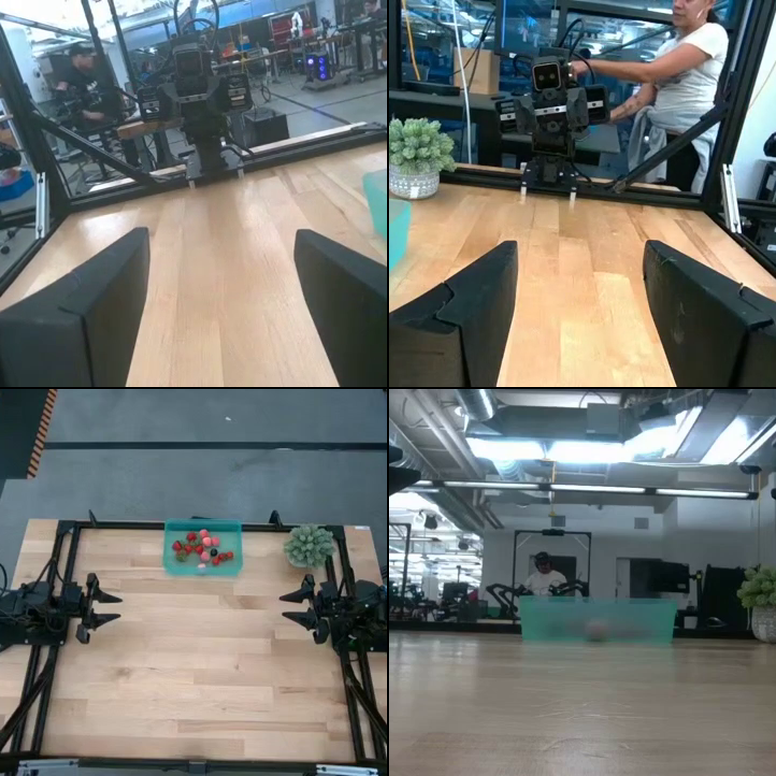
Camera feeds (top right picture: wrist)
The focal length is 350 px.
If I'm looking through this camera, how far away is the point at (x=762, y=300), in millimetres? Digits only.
70

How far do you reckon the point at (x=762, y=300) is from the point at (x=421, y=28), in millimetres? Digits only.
2302

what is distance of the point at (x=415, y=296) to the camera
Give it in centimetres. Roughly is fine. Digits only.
37

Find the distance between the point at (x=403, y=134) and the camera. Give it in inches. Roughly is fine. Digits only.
23

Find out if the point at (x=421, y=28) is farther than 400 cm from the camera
nope

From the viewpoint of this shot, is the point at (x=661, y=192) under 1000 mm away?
yep

